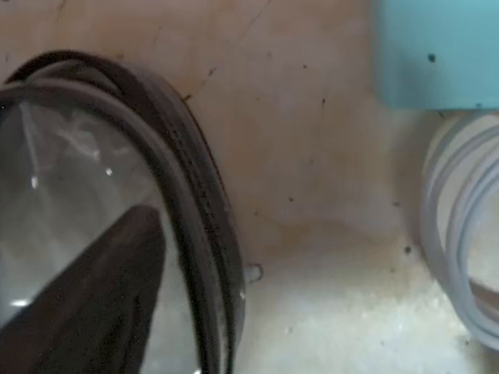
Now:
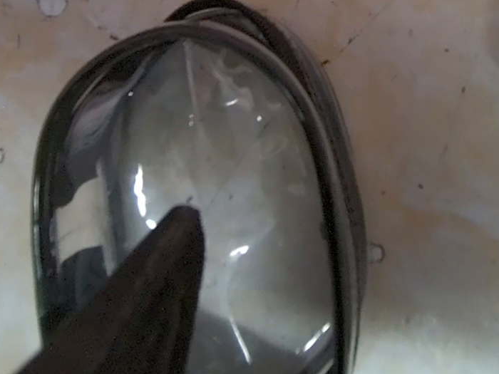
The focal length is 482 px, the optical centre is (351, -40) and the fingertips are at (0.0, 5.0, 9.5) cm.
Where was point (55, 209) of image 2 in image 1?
out of view
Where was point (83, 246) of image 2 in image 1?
out of view
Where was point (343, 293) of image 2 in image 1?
[207, 334]
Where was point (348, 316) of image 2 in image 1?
[215, 355]
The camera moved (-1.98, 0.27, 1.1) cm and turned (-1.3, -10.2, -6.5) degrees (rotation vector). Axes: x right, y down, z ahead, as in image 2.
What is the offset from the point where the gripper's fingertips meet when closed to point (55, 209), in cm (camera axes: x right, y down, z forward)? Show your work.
Same point in image 1: out of view, so can't triangulate
Estimated depth ≈ 11.6 cm
Right of the camera ≈ -7.2 cm
Down from the camera ≈ 5.6 cm
Offset = (right, down, depth) - fingertips = (-7.2, 5.6, 11.6) - (0.0, 5.0, 9.5) = (-7.2, 0.6, 2.1) cm
Would closing now pinch that exact spot? no
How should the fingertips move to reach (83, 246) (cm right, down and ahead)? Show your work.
Same point in image 1: out of view, so can't triangulate
Estimated depth ≈ 11.8 cm
Right of the camera ≈ -6.6 cm
Down from the camera ≈ 6.6 cm
Offset = (right, down, depth) - fingertips = (-6.6, 6.6, 11.8) - (0.0, 5.0, 9.5) = (-6.6, 1.6, 2.3) cm
Would closing now pinch that exact spot? no
